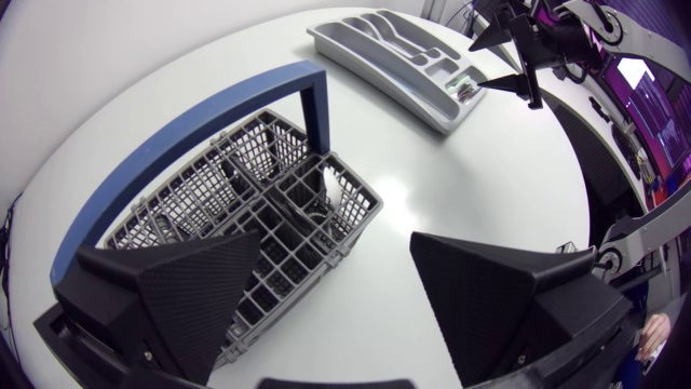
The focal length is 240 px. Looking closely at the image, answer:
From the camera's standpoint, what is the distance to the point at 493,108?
0.465m

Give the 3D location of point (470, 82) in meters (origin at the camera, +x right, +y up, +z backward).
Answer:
(0.324, 0.225, -0.495)

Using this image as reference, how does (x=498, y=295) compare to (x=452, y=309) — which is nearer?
(x=498, y=295)

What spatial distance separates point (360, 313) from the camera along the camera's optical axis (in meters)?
0.246

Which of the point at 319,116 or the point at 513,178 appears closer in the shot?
the point at 319,116

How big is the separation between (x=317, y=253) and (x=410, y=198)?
0.203 metres

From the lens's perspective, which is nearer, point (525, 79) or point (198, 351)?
point (198, 351)

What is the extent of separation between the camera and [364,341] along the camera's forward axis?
0.749ft

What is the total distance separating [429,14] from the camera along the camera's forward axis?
704 mm

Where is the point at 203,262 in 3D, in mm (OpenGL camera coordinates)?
(-39, -25, -62)

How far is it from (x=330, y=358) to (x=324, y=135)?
23.4 cm

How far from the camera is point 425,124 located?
40.5cm

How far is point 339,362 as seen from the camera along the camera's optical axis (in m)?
0.214

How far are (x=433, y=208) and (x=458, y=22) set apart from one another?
4.811 ft

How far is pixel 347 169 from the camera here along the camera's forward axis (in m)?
0.198

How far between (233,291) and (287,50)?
0.536 metres

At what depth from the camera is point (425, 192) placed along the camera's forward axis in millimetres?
334
